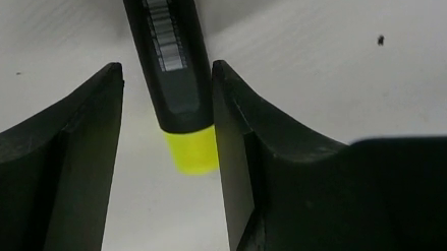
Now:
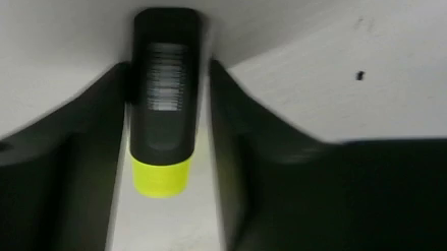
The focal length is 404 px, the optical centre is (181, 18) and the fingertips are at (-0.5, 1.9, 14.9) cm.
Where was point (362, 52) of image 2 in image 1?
[381, 13]
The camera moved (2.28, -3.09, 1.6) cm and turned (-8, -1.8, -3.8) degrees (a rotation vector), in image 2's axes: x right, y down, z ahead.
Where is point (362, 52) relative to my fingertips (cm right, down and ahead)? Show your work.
In image 1: (381, 13)
Lens distortion: small
Without the rotation = (381, 13) rotated by (8, 1.8, 3.8) degrees = (401, -30)
Shift in y = -30 - 52 = -82 px
Pixels from centre = -30 - 18 = -48 px
Depth = (focal length * move down - pixels from centre * move ahead) / shift = (404 * (-3.09) - (-48) * 1.6) / (-82) = (-1248.36 - (-76.8)) / (-82) = -1171.56 / (-82) = 14.3 cm
Right of the camera = (x - centre x) * depth / focal length = (362 - 181) * 14.3 / 404 = 6.4 cm
Down from the camera = (y - centre y) * depth / focal length = (52 - 18) * 14.3 / 404 = 1.2 cm
From the fingertips = (right, down, depth) - fingertips = (6.4, 1.2, 14.3) - (-0.5, 1.9, 14.9) = (6.9, -0.7, -0.6) cm
Between the fingers? no
